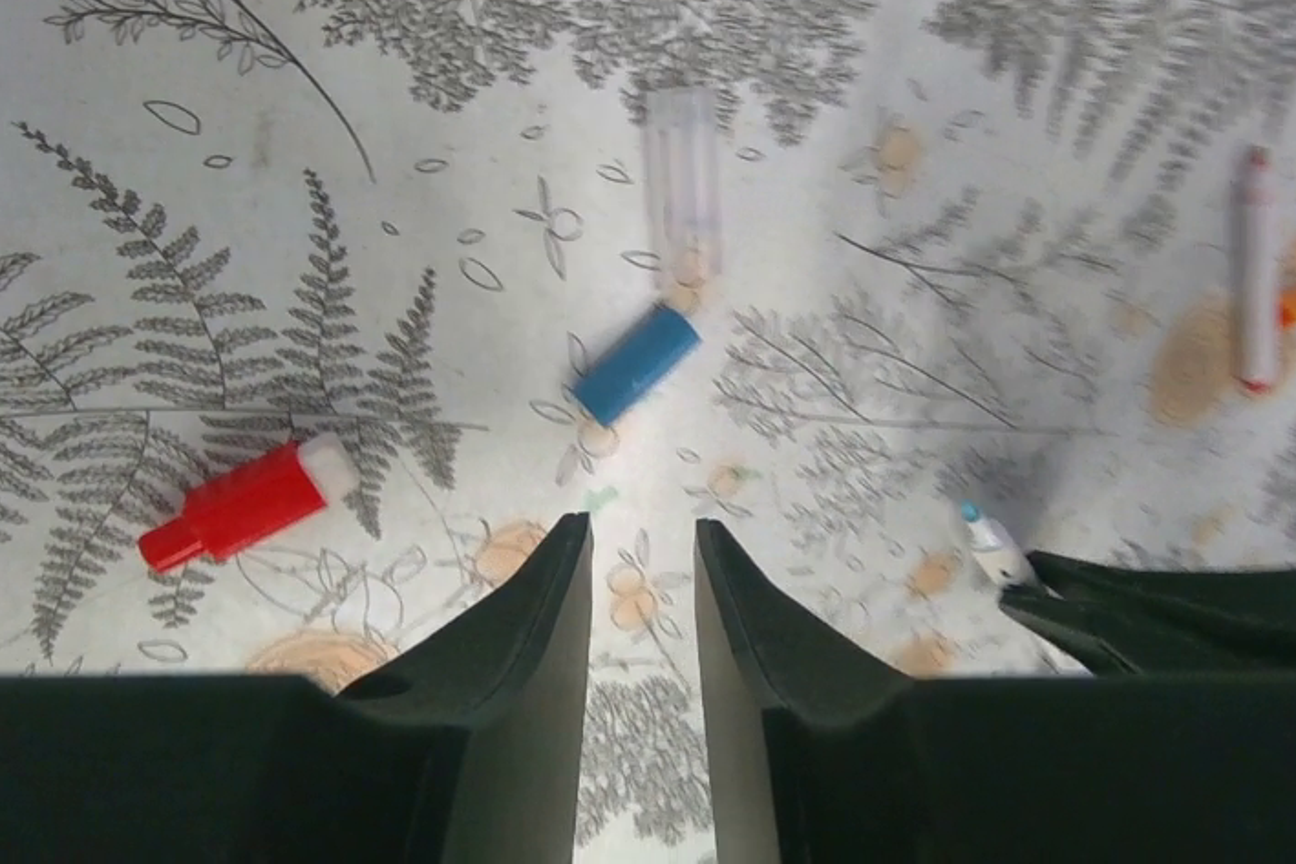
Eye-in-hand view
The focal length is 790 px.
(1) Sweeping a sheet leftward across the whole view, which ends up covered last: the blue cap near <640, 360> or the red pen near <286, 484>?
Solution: The red pen.
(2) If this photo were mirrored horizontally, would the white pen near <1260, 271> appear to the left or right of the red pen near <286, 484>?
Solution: Left.
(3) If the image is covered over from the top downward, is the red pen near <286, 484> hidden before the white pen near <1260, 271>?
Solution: No.
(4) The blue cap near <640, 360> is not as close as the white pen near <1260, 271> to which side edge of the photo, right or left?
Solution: Right.
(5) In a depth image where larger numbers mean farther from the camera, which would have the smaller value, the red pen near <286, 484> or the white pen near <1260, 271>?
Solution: The red pen.
